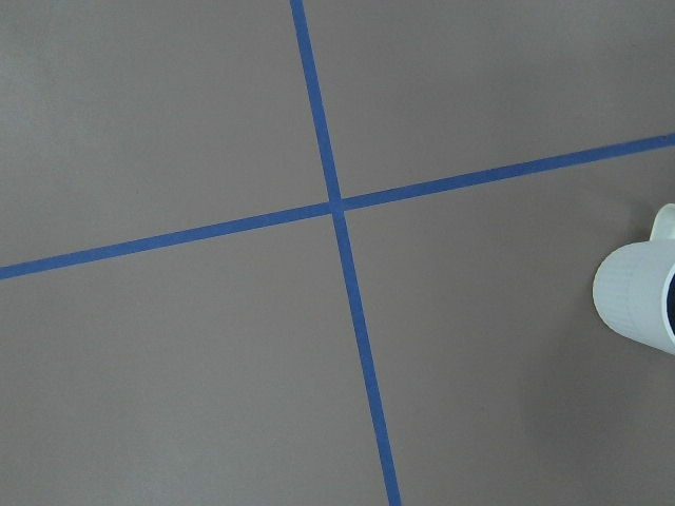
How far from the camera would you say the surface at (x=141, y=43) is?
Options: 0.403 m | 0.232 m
0.403 m
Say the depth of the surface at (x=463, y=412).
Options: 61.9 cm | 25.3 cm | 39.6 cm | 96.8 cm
39.6 cm
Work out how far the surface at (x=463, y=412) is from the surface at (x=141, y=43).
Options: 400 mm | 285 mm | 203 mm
400 mm
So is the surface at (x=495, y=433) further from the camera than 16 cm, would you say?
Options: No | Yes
Yes
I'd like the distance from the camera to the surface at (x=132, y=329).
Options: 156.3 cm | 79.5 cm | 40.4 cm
40.4 cm
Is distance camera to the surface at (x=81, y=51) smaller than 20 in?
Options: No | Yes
Yes
